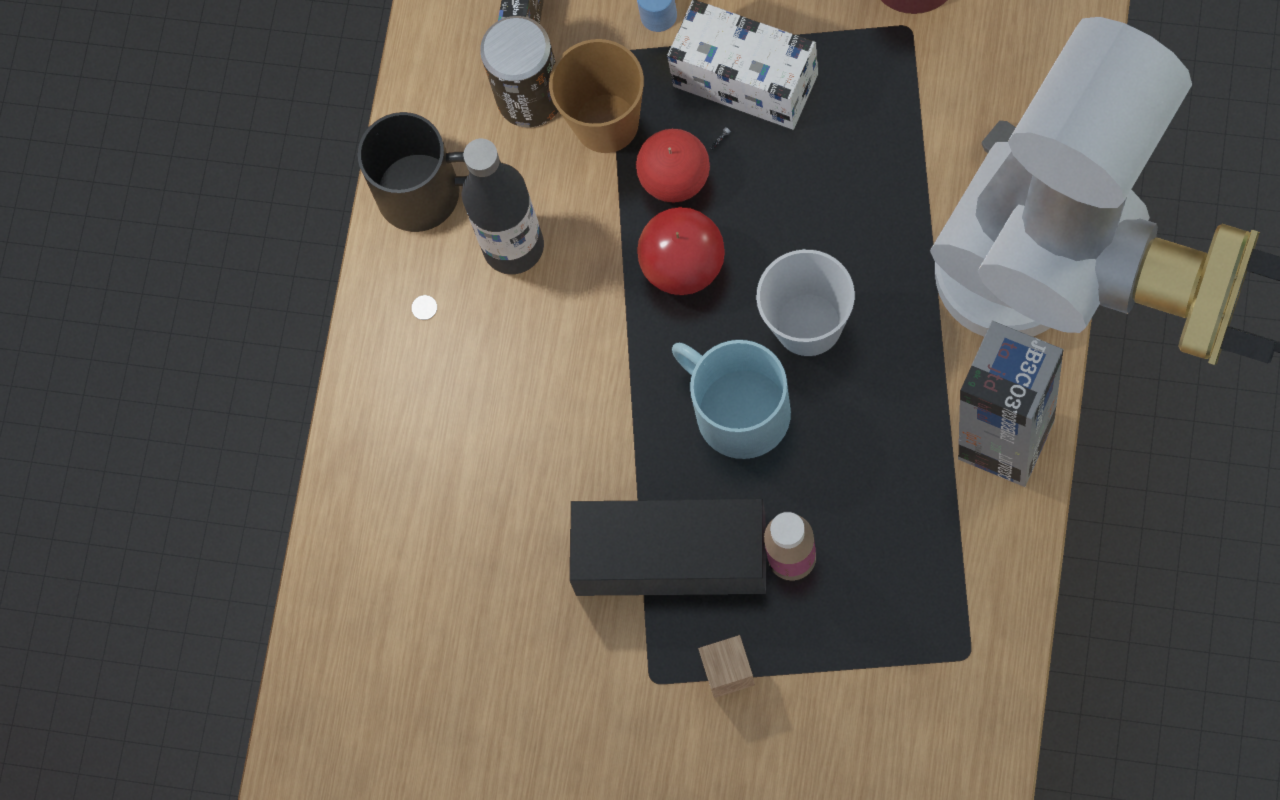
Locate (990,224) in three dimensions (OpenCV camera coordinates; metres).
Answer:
(0.307, -0.154, 2.769)

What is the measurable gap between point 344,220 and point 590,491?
93.6 centimetres

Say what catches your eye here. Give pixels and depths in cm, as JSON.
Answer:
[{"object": "cup", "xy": [806, 300], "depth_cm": 297.5}]

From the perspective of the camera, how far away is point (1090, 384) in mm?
3631

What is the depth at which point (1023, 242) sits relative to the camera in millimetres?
2644

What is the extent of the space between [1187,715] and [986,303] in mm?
781

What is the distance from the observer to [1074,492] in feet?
11.790

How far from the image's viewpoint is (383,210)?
301.0cm

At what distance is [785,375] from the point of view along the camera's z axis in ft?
9.413

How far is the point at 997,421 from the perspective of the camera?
9.041ft

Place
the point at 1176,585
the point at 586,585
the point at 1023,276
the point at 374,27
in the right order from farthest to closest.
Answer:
the point at 374,27 → the point at 1176,585 → the point at 586,585 → the point at 1023,276

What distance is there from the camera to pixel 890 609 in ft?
9.455

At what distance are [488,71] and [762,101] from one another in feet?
0.861

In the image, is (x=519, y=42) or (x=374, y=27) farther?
(x=374, y=27)

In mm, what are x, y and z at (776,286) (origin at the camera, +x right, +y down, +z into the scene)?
(127, -106, 2937)

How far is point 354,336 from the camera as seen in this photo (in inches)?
118.45

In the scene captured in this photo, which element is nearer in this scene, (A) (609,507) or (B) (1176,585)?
(A) (609,507)

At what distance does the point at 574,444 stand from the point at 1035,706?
0.492 metres
